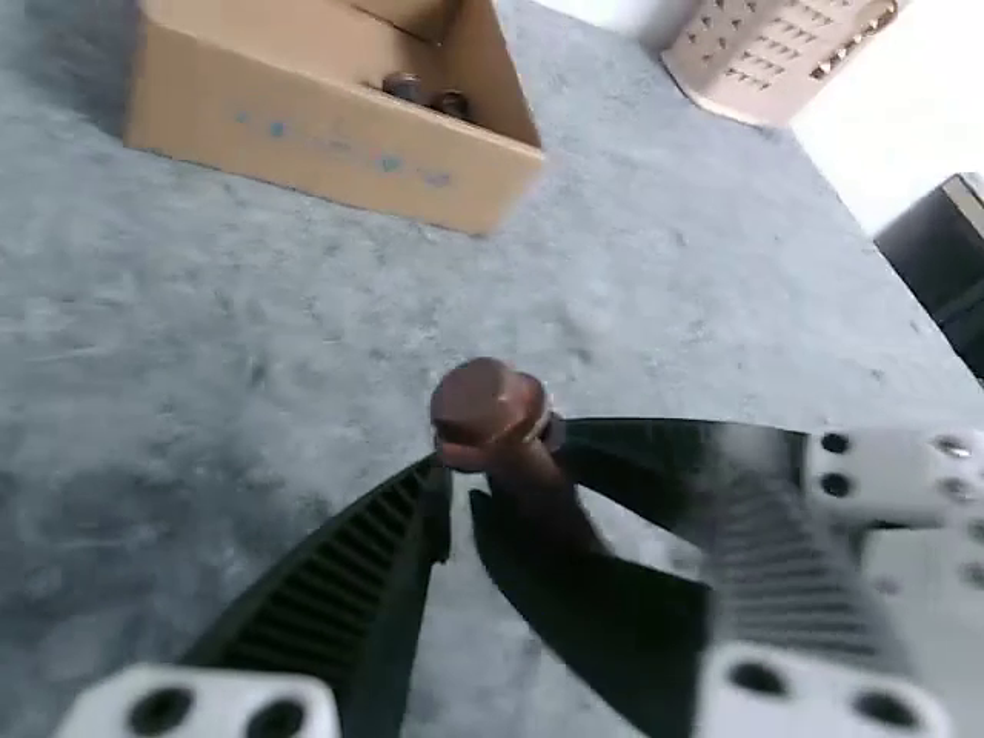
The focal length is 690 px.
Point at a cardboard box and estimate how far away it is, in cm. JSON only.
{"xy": [254, 88], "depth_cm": 23.1}
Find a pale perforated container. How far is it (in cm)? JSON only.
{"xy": [749, 60], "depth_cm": 56.9}
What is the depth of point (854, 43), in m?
0.59
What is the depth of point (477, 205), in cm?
30.1
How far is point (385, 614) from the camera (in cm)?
9.4
